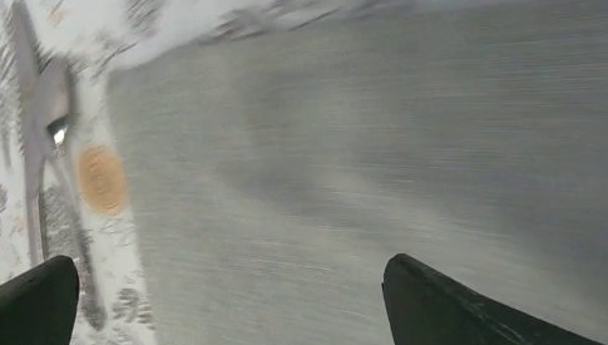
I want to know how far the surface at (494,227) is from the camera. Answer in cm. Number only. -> 19.0
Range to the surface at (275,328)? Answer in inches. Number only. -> 9.7
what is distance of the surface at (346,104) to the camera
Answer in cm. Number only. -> 20.7
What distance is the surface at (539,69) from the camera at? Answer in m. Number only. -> 0.174
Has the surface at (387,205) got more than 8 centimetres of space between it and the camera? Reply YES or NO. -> YES
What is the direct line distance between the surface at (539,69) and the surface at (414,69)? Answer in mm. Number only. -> 38
